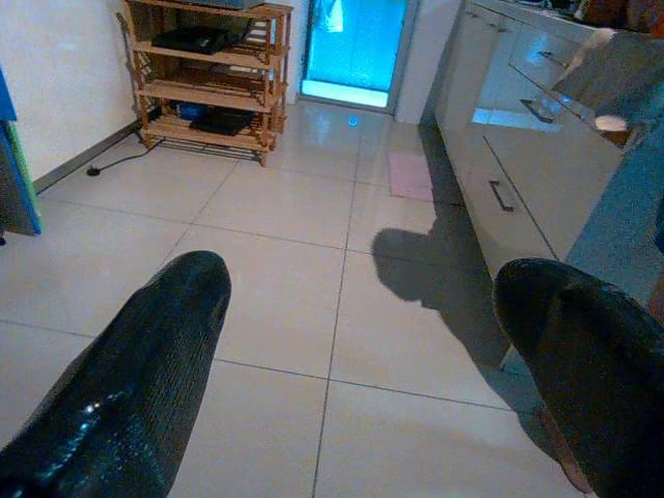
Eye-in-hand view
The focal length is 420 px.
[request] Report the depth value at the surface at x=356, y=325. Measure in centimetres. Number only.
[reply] 106.7
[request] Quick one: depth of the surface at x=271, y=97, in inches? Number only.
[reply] 64.5
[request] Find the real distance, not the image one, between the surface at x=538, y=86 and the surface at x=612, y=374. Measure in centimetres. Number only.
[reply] 117.5
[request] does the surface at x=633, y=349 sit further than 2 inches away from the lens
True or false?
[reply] true
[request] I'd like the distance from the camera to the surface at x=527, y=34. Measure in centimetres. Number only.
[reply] 119.7
